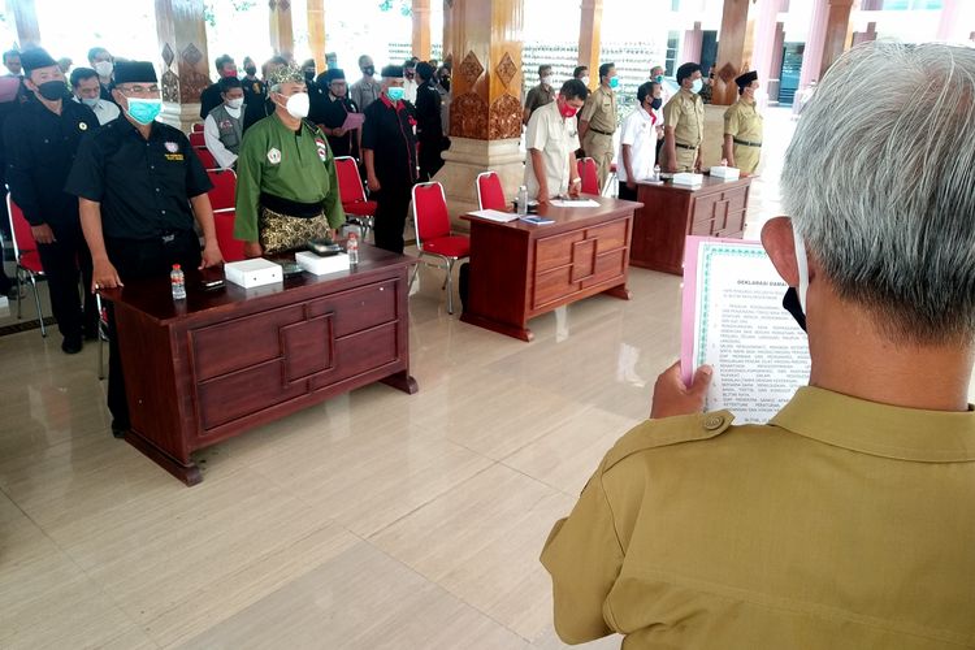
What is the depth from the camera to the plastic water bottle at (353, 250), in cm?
350.6
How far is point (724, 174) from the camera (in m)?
6.65
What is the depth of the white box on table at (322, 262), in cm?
335.0
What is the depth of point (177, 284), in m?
2.90
